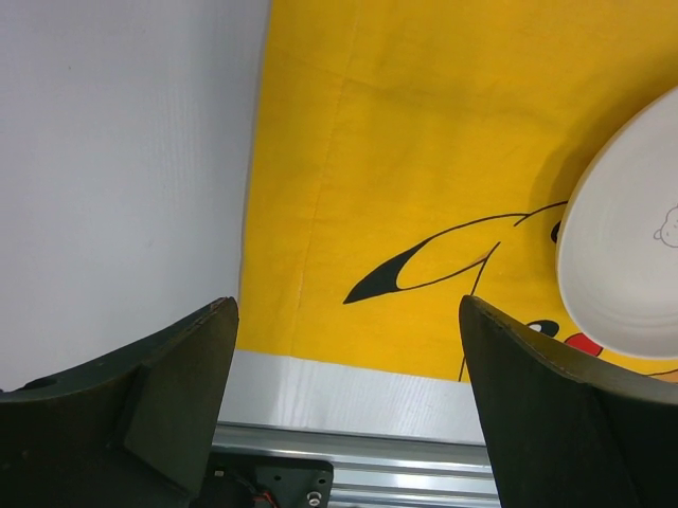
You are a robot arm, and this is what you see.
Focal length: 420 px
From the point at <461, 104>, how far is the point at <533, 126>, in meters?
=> 0.046 m
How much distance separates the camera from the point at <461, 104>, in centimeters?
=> Around 23.5 cm.
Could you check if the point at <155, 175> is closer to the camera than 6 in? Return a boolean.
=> false
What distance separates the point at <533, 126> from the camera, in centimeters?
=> 24.2 cm.
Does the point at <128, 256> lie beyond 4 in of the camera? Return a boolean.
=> true
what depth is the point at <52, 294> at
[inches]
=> Estimated at 11.2 in.
